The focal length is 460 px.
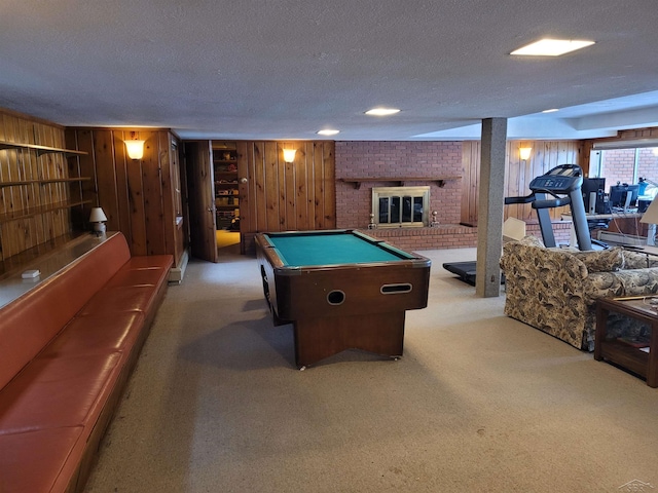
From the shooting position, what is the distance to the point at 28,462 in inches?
66.9

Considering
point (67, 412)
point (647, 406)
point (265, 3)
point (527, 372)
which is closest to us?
point (265, 3)

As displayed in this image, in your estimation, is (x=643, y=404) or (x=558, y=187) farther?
(x=558, y=187)

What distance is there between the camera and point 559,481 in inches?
85.0

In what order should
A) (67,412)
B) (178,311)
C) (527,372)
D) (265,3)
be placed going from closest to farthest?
(265,3), (67,412), (527,372), (178,311)

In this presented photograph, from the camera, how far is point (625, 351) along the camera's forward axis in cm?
335

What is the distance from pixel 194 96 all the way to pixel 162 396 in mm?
2173

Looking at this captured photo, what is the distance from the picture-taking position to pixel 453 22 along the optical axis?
1.84 m

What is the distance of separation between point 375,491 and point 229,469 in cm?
73

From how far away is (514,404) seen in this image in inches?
114

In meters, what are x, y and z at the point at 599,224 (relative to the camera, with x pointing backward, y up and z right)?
(-7.48, 0.36, 4.44)

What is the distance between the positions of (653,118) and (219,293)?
6.26 meters

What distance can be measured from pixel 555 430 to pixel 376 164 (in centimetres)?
655

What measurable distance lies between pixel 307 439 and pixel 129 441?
987 mm

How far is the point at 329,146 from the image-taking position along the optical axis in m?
8.43

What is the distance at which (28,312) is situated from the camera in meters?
2.70

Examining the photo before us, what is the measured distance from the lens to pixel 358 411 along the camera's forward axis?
2826 millimetres

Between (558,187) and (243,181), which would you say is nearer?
(558,187)

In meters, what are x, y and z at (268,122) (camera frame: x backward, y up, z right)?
(-5.33, 1.45, -0.70)

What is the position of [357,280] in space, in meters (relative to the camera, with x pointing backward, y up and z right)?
(-3.25, -0.25, 0.20)

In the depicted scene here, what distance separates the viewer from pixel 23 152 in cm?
429

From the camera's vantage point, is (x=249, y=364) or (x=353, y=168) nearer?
(x=249, y=364)

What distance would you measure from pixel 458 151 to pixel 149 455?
7.93 m
